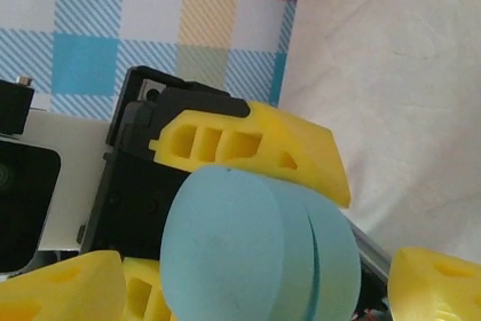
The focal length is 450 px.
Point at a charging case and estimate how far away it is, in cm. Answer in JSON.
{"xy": [259, 261], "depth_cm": 9.2}
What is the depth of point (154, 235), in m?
0.172
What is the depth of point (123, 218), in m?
0.166
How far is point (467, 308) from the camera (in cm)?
6.5
